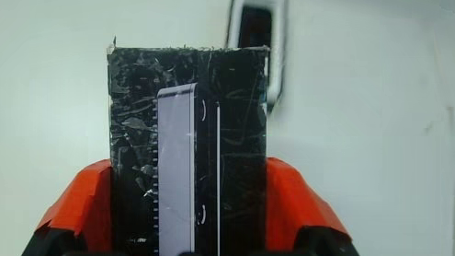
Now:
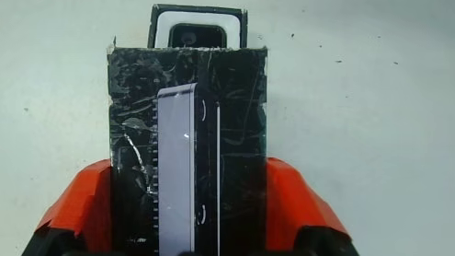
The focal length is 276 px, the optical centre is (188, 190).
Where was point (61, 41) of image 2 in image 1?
[159, 27]
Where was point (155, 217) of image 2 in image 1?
moved
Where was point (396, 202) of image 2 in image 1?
[377, 129]
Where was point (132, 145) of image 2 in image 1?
moved
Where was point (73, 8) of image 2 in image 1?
[166, 9]
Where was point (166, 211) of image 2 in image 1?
moved
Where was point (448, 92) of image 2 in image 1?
[410, 66]
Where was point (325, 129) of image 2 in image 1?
[329, 84]
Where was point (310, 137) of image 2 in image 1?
[319, 88]
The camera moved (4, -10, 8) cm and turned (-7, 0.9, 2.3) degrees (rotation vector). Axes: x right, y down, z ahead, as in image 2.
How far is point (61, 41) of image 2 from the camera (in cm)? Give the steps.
Same point in image 1: (159, 27)
Lens distortion: small
With the camera's turn undone = (159, 27) rotated by (7, -0.9, -2.3) degrees = (144, -21)
Parallax in x = 144 − 61 = 83 px
Pixels from centre = 144 − 188 = -44 px
Depth = (focal length × move right − pixels from centre × move ahead) / parallax = (276 × 4 − (-44) × 8) / 83 = (1104 − (-352)) / 83 = 1456 / 83 = 17.5 cm
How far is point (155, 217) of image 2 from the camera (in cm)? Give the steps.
Same point in image 1: it moved, so can't triangulate
Estimated depth ≈ 10.6 cm
